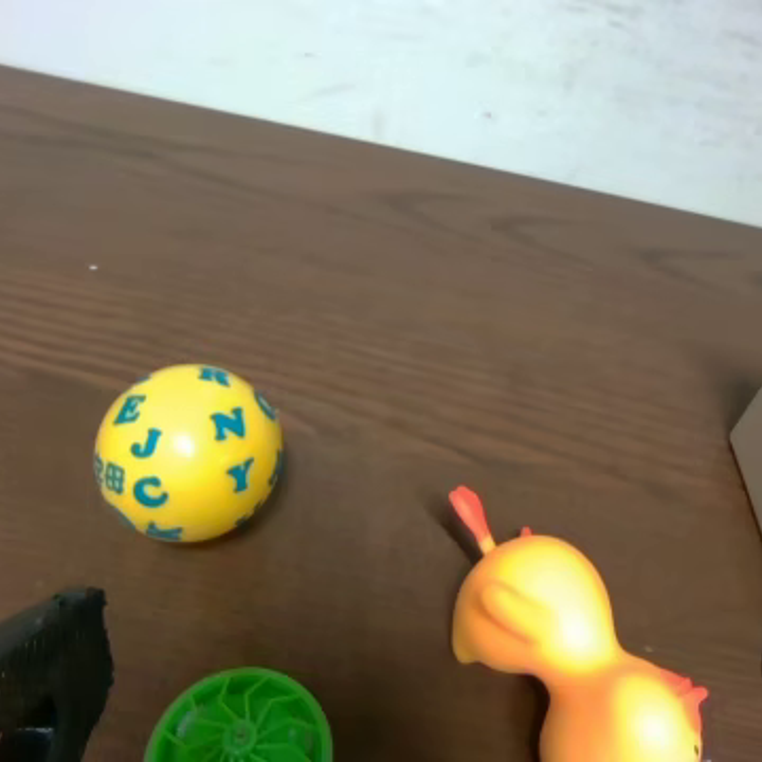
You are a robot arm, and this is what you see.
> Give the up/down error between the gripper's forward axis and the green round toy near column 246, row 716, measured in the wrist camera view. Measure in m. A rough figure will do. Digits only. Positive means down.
+0.10
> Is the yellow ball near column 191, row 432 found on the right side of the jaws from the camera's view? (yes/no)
No.
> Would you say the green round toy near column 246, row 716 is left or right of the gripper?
left
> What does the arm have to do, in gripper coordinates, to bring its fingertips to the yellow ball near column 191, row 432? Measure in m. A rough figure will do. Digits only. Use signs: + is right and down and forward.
(-0.08, +0.04, +0.13)
